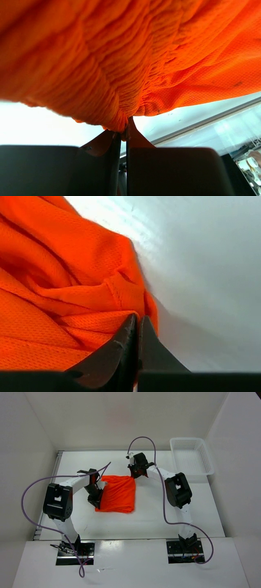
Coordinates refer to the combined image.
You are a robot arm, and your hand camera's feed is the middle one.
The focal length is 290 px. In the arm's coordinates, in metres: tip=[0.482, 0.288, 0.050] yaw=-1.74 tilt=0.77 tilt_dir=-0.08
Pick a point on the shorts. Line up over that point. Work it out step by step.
Shorts: pixel (129, 294)
Going straight down, the gripper lands at: (140, 314)
Offset right in the image ~ -0.005 m
Offset up in the image ~ 0.013 m
Image right, in the arm's axes = (cos(yaw), sin(yaw)) = (cos(-1.74), sin(-1.74)) = (-0.168, -0.986)
Image up, in the arm's axes = (-sin(yaw), cos(yaw)) = (0.986, -0.168)
Move = offset right * image right + offset up * image up = -0.005 * (-0.168, -0.986) + 0.013 * (0.986, -0.168) = (0.014, 0.003) m
New position = tip + move = (0.482, 0.288) + (0.014, 0.003) = (0.496, 0.291) m
Distance to move = sqrt(0.014**2 + 0.003**2) = 0.014 m
Lined up already (within 0.02 m)? 0.014 < 0.02, so yes
